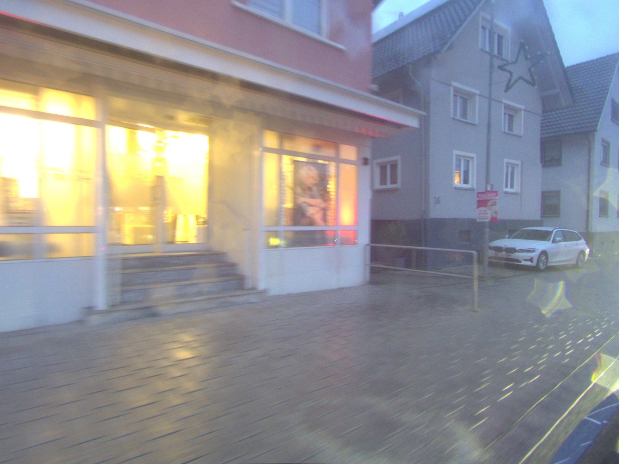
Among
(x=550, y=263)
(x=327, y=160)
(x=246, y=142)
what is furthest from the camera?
(x=550, y=263)

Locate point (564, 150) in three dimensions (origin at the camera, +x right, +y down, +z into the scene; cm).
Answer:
(1426, -444, 2237)

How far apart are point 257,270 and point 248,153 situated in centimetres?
194

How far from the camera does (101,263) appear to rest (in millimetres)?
4729

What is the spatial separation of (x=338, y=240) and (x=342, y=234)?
26 centimetres

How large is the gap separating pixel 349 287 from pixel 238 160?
3.34 metres

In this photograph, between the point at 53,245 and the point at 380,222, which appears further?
the point at 380,222

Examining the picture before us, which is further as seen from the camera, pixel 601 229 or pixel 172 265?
pixel 601 229

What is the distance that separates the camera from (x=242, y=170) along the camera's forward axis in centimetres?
664

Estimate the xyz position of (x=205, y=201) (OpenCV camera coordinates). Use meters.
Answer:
(-1.95, -0.55, 7.08)

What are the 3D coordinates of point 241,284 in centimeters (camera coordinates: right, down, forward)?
(-115, 85, 641)

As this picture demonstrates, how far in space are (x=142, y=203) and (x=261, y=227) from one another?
6.91 ft

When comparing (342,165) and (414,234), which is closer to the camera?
(342,165)

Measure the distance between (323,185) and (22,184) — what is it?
5.81 meters

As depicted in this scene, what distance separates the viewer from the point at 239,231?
6746mm

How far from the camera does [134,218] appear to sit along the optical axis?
25.3 ft

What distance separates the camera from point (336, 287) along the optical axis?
25.5 feet

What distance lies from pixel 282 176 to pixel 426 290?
12.6ft

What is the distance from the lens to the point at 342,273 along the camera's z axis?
313 inches

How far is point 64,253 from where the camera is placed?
185 inches

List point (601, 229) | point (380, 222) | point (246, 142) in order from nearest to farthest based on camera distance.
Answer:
point (246, 142)
point (380, 222)
point (601, 229)

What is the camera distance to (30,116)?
4.37m

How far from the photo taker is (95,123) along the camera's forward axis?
5.78 metres
